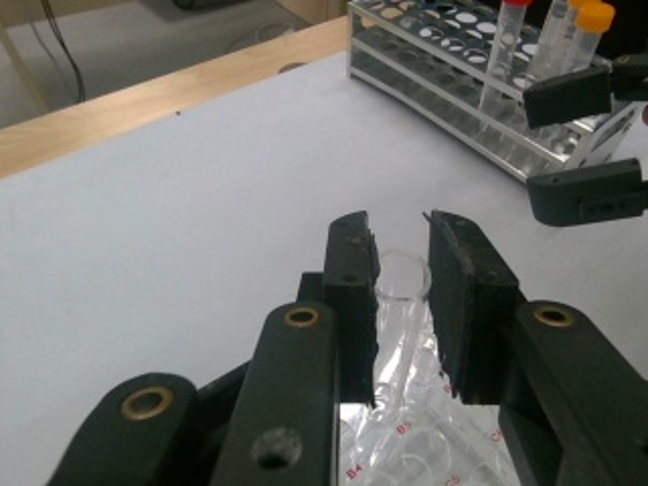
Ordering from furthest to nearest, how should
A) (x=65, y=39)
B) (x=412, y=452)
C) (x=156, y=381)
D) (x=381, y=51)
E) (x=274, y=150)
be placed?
(x=65, y=39), (x=381, y=51), (x=274, y=150), (x=412, y=452), (x=156, y=381)

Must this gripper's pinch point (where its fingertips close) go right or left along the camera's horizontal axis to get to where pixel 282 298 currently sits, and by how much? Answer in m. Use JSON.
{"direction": "left", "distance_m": 0.043}

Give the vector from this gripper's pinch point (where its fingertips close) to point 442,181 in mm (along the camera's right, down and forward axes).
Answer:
(79, -58, 238)

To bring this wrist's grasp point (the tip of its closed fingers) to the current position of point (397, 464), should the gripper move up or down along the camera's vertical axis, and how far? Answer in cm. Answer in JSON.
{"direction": "down", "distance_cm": 7.1}

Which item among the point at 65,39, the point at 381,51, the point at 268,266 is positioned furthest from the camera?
the point at 65,39

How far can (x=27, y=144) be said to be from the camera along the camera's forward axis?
0.41 metres

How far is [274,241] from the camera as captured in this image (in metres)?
0.31

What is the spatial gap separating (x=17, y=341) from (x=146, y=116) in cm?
25.2

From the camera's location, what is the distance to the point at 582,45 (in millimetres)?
282

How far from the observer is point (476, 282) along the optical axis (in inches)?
2.97

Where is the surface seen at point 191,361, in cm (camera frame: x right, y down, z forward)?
(-7.5, 6.7, 25.5)

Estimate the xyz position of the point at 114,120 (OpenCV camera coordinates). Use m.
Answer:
(-0.201, -0.118, 0.437)

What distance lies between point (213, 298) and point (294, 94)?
0.24 m

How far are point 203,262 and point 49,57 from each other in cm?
190.7

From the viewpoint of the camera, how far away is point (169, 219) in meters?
0.33

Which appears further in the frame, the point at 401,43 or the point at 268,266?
the point at 401,43

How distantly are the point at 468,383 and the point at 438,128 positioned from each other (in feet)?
1.14

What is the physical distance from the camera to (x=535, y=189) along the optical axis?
0.567 feet

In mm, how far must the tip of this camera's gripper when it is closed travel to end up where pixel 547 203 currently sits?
96

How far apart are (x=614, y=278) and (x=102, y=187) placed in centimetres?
37.8

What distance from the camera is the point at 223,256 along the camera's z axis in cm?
30.3

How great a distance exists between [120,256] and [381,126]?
0.24 m

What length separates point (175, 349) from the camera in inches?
10.22

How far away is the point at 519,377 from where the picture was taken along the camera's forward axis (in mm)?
71

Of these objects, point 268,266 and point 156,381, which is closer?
point 156,381

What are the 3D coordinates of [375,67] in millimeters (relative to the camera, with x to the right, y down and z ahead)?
(50, -169, 420)

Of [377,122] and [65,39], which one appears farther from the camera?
[65,39]
